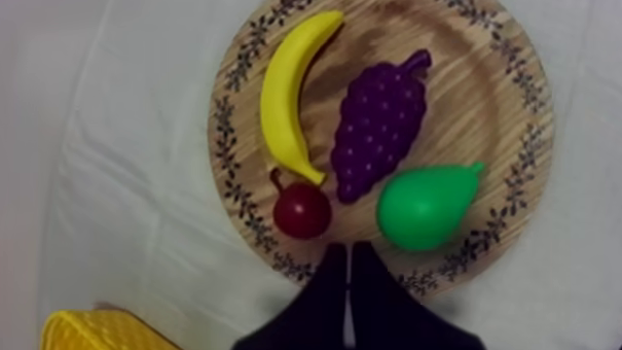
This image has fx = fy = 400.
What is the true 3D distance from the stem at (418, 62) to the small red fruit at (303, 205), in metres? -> ~0.15 metres
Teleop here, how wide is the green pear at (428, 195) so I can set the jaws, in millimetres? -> ~75 millimetres
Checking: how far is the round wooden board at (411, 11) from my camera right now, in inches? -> ~13 inches
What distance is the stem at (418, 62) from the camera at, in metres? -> ~0.31 metres
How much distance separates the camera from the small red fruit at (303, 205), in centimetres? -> ~33 centimetres
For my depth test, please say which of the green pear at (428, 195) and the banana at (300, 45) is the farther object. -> the banana
